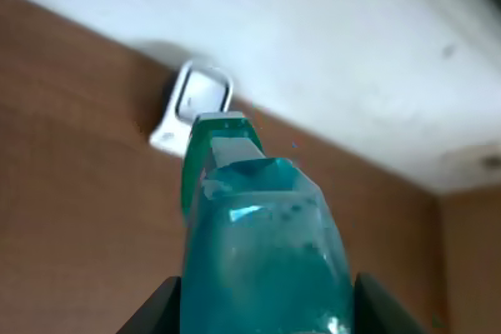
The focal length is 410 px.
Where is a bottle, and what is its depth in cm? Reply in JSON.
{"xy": [265, 282], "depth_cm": 7.8}
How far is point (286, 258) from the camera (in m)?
0.08
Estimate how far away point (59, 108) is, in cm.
53.5
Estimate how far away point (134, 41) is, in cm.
62.0
